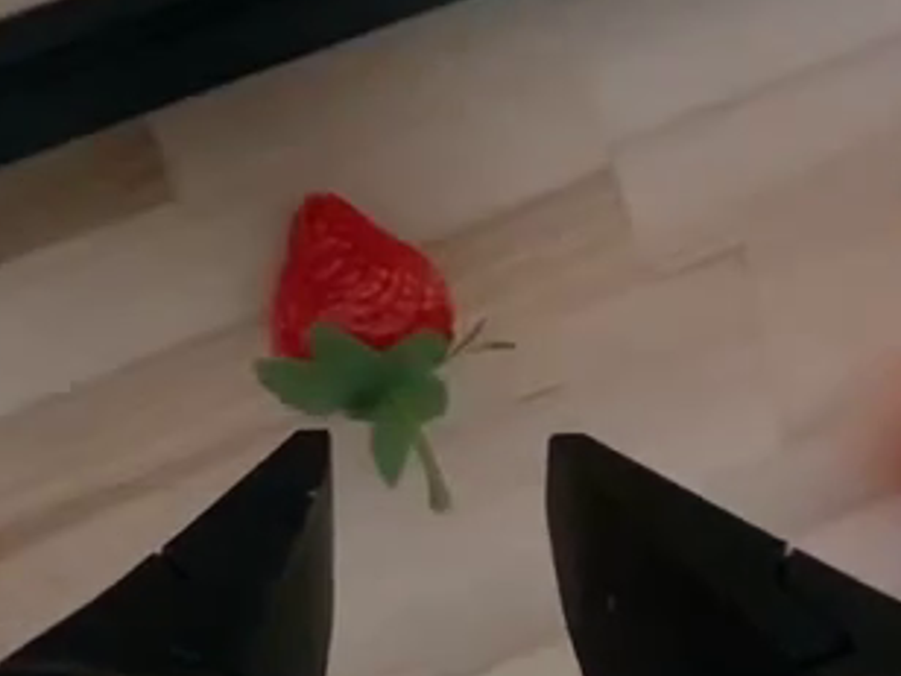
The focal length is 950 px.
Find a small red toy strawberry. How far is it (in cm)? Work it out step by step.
Position in the image: (361, 299)
Edge pixels: (338, 410), (434, 267)
Apparent size = √((434 − 338)² + (410 − 267)²) = 172 px
Real size ≈ 2.8 cm
Depth = focal length × real size / apparent size = 950 × 2.8 / 172 = 15.5 cm
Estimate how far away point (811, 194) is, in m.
0.185
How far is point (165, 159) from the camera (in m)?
0.163
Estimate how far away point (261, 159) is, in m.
0.166
